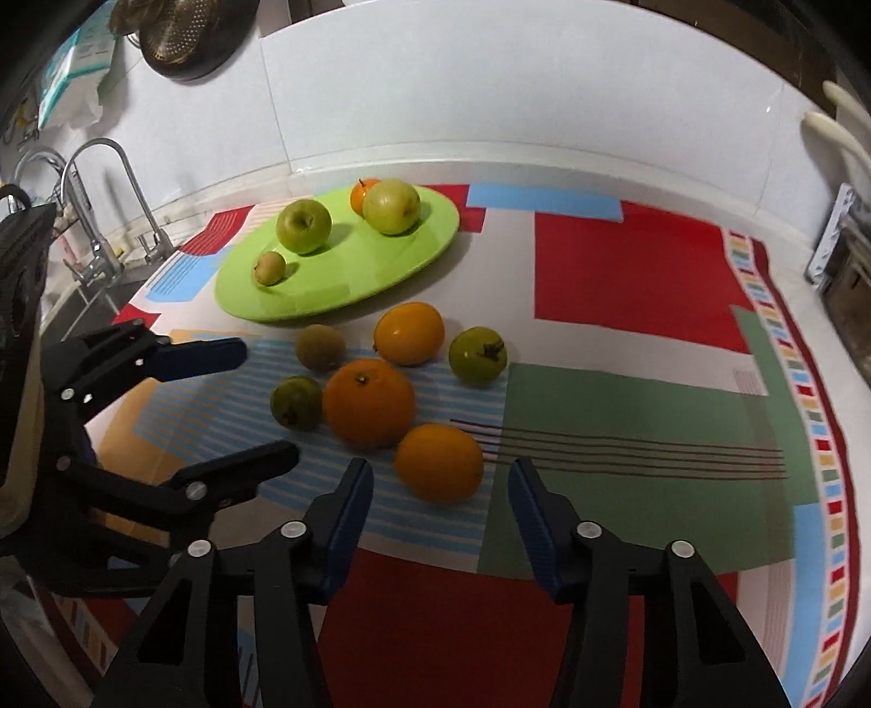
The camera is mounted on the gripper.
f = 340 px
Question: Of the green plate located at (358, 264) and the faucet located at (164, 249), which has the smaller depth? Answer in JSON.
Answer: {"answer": "green plate"}

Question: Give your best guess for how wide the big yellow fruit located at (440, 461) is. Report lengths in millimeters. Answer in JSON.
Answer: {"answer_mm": 34}

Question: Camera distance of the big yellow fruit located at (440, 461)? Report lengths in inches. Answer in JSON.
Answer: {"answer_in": 4.7}

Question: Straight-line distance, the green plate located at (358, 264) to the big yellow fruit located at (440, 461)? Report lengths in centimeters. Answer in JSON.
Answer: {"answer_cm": 18.1}

